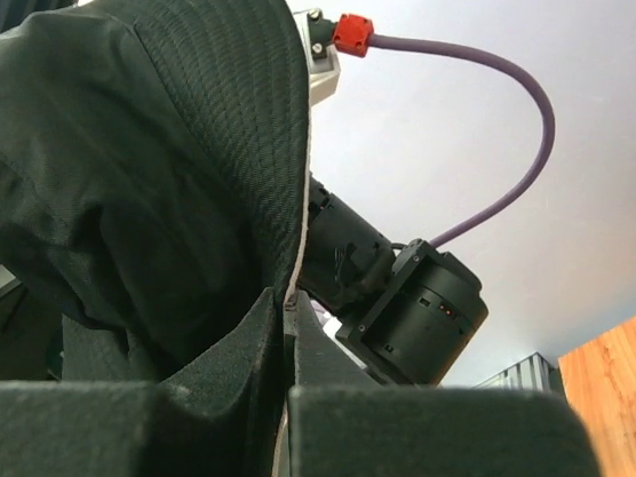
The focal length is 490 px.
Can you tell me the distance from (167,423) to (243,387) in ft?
0.13

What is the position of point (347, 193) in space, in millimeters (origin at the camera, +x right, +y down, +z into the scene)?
(53, -82, 909)

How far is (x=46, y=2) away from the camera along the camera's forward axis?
2.28m

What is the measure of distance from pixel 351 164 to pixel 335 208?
1.966ft

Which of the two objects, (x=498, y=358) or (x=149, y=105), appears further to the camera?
(x=498, y=358)

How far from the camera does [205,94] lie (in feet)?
0.60

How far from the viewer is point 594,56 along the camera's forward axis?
70.4 centimetres

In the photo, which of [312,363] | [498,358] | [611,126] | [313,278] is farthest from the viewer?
[498,358]

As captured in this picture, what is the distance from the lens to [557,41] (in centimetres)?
70.7

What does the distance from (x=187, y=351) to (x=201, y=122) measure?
98mm

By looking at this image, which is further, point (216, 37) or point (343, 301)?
point (343, 301)

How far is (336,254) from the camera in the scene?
286 mm

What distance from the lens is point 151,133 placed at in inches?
7.79

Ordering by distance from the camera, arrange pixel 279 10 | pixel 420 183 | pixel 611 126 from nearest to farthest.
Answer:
1. pixel 279 10
2. pixel 611 126
3. pixel 420 183

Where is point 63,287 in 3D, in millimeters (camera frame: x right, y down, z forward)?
(-117, 23, 222)

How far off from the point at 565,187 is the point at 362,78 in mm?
372

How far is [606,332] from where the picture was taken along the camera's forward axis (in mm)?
871

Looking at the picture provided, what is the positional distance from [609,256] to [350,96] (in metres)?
0.51

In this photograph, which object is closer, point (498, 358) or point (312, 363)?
point (312, 363)

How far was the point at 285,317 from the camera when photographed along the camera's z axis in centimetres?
11.6

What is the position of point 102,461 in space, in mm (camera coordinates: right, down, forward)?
(-14, 14, 31)

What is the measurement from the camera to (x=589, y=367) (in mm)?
822

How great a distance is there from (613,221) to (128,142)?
81.8 cm
